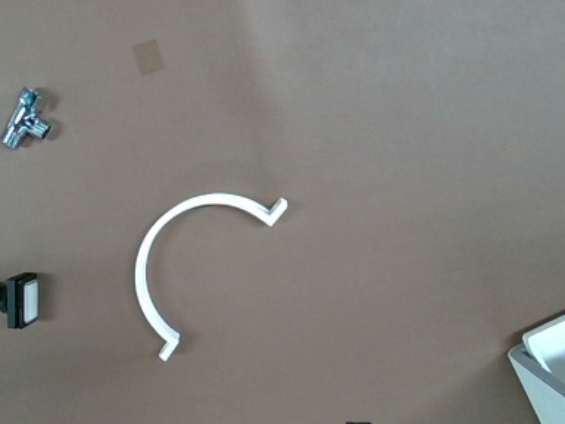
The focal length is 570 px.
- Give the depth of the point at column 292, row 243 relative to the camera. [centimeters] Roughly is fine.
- 57 cm
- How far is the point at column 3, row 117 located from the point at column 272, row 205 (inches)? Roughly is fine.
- 11 in
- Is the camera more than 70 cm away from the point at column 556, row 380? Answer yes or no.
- no
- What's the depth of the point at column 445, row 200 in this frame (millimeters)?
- 582 mm
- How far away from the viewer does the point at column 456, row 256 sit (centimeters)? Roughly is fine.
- 59 cm
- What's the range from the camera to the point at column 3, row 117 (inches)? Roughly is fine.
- 21 in
